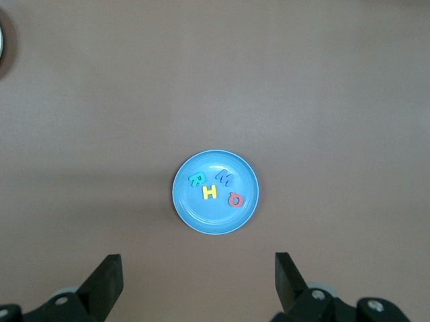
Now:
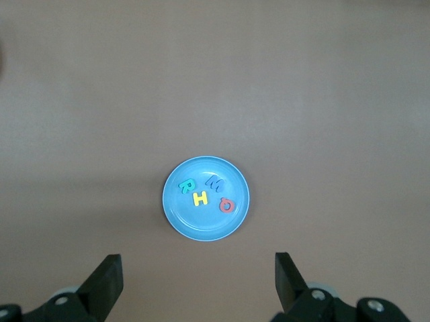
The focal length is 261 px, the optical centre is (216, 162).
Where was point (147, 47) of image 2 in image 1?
[162, 38]
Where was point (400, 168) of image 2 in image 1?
[409, 169]
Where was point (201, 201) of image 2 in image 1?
[210, 195]
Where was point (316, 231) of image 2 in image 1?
[323, 229]
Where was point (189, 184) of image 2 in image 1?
[199, 178]
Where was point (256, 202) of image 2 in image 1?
[264, 198]
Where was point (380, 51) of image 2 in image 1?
[395, 52]
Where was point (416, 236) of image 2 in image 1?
[421, 238]
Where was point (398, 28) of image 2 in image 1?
[415, 29]
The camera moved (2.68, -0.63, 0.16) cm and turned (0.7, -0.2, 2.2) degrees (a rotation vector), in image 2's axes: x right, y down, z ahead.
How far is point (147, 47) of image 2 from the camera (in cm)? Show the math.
Same point in image 1: (162, 38)
Lens distortion: small
Corrected for the turn = (162, 38) rotated by (-0.7, 0.2, -2.2) degrees = (159, 44)
Shift in x = 159 − 147 = 12 px
Pixels from centre = 159 − 216 = -57 px
Depth = (focal length × move right − pixels from centre × move ahead) / shift = (261 × 2.68 − (-57) × 0.16) / 12 = (699.48 − (-9.12)) / 12 = 708.6 / 12 = 59.1 cm
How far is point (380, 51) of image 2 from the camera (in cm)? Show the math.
Same point in image 1: (395, 52)
Lens distortion: small
Corrected for the turn = (395, 52) rotated by (-0.7, 0.2, -2.2) degrees = (391, 49)
Shift in x = 391 − 380 = 11 px
Pixels from centre = 391 − 216 = 175 px
Depth = (focal length × move right − pixels from centre × move ahead) / shift = (261 × 2.68 − 175 × 0.16) / 11 = (699.48 − 28) / 11 = 671.48 / 11 = 61.0 cm
